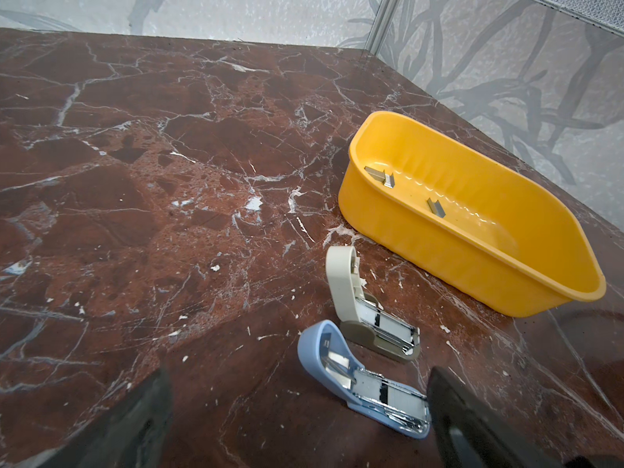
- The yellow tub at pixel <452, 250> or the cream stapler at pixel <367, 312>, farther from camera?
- the yellow tub
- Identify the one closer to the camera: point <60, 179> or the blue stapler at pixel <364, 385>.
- the blue stapler at pixel <364, 385>
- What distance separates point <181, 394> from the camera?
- 15 centimeters
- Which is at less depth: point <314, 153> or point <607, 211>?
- point <314, 153>
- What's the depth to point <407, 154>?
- 35 centimeters
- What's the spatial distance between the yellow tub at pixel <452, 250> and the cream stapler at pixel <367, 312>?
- 10 centimeters
